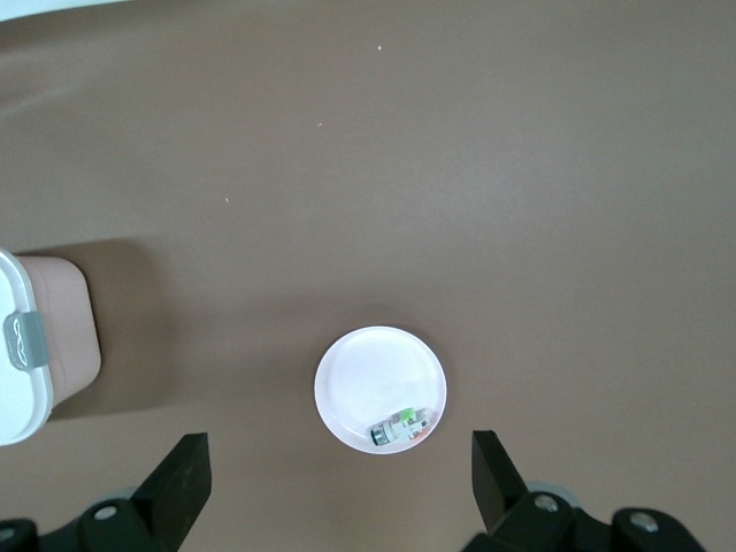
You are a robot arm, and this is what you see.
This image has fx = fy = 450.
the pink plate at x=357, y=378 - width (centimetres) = 18
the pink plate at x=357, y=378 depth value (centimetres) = 63
